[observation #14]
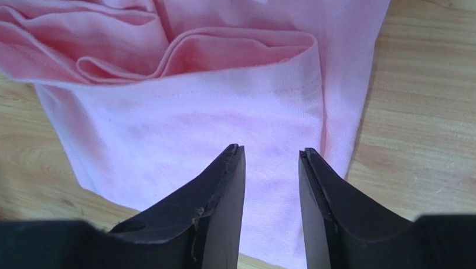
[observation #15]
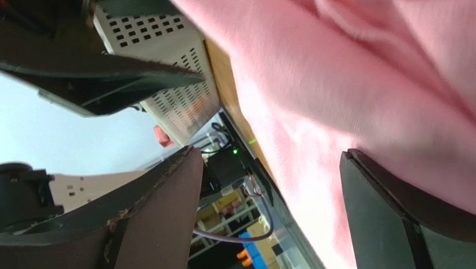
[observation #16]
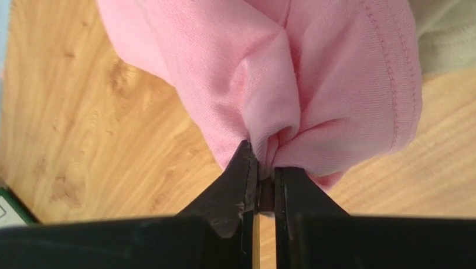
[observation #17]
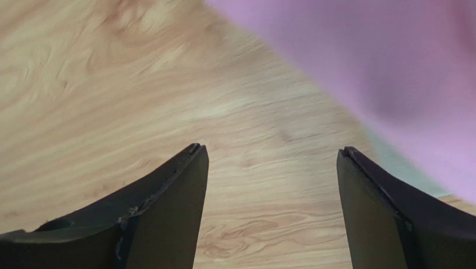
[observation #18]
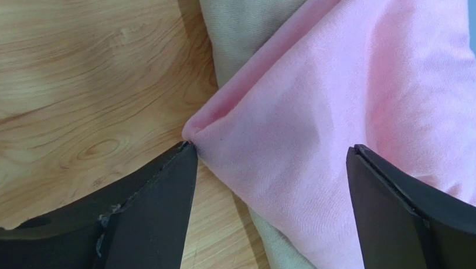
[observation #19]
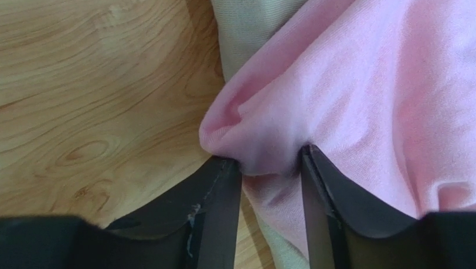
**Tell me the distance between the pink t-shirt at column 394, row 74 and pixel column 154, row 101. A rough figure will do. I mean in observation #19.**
Around 102 millimetres, point to point.

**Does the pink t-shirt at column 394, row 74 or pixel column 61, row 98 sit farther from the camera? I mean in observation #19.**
It would be the pink t-shirt at column 394, row 74.

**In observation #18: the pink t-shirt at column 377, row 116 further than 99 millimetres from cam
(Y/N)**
Y

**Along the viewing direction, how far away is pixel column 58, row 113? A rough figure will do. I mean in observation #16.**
It's 489 millimetres away.

